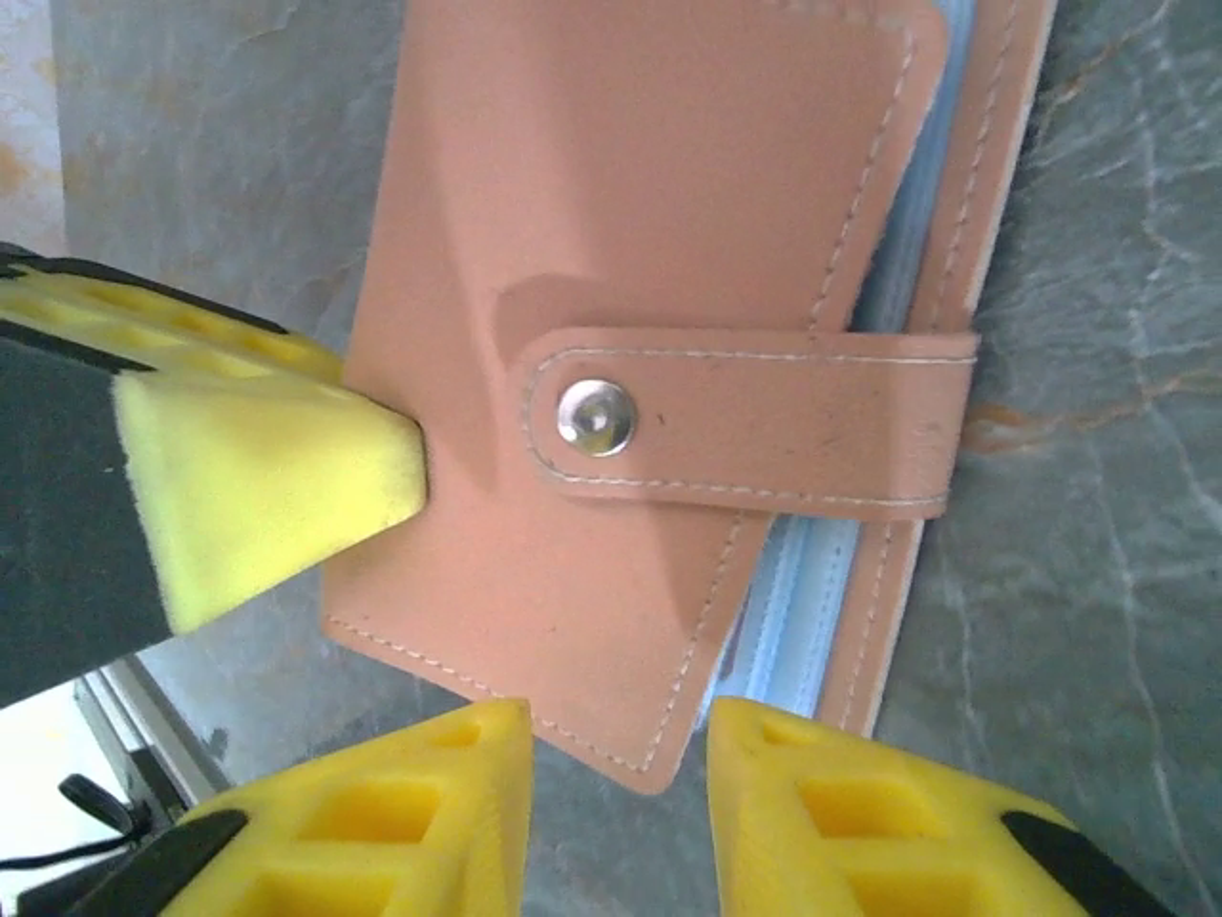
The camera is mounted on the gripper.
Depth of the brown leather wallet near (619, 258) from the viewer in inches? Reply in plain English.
The distance between the lens and the brown leather wallet near (619, 258) is 3.6 inches.

